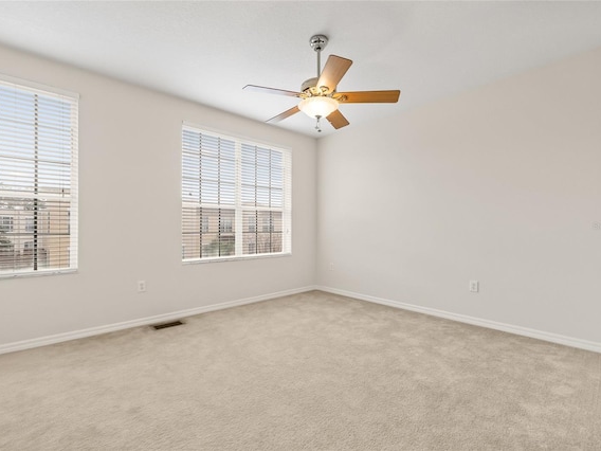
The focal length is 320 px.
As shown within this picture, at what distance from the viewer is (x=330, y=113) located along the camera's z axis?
2674 millimetres

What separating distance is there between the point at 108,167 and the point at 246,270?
2151mm

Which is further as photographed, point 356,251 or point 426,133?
point 356,251

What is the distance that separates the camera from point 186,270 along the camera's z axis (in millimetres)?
3870

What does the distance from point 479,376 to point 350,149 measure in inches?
138

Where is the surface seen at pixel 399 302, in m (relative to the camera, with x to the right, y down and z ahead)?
(1.34, 1.04, 4.32)

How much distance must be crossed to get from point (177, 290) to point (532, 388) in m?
3.48

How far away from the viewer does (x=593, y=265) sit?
292 cm

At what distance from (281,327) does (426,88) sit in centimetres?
311

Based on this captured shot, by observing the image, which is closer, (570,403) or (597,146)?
(570,403)

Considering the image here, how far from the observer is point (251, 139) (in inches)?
180

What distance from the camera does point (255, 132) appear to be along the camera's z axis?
4.63 metres

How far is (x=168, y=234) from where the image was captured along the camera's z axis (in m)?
3.71

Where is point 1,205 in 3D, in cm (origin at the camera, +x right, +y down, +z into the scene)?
(-263, -17, 269)

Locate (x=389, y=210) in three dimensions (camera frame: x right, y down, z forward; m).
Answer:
(1.25, -0.21, 4.46)

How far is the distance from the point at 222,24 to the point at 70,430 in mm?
2852

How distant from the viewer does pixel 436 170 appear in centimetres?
397

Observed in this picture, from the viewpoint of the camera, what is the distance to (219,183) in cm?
428

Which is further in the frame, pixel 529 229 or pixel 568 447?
pixel 529 229

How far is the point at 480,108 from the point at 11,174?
4.74m

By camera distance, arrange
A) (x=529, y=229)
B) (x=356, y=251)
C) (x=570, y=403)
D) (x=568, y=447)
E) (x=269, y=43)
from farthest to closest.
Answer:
1. (x=356, y=251)
2. (x=529, y=229)
3. (x=269, y=43)
4. (x=570, y=403)
5. (x=568, y=447)

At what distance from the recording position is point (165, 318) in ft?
12.0

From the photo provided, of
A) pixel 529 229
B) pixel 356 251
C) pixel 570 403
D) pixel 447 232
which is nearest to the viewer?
pixel 570 403
